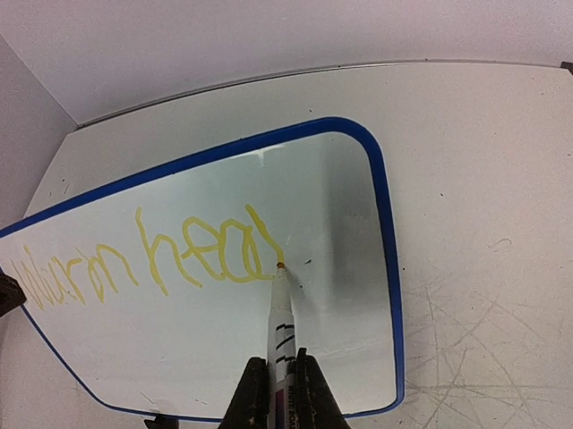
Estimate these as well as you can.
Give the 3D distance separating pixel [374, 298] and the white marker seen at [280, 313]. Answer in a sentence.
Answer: distance from pixel [374, 298] to the white marker seen at [280, 313] is roughly 2.4 inches
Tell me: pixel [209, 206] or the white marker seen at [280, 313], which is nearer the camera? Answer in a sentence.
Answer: For pixel [209, 206] versus the white marker seen at [280, 313], closer to the camera is the white marker seen at [280, 313].
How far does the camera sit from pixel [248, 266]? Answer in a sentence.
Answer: Seen from the camera, pixel [248, 266] lies at a depth of 5.9 inches.
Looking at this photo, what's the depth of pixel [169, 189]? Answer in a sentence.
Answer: Pixel [169, 189] is at a depth of 5.4 inches.
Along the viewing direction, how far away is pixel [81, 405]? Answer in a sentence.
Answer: The camera is separated from pixel [81, 405] by 10.9 inches.
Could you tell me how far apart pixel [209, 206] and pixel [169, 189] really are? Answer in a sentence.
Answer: As the crow flies, pixel [209, 206] to pixel [169, 189] is 0.8 inches.
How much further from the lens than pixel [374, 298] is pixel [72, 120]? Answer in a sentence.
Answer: The depth of pixel [72, 120] exceeds that of pixel [374, 298] by 21.1 inches.
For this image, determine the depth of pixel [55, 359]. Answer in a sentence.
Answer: From where the picture was taken, pixel [55, 359] is about 12.6 inches away.
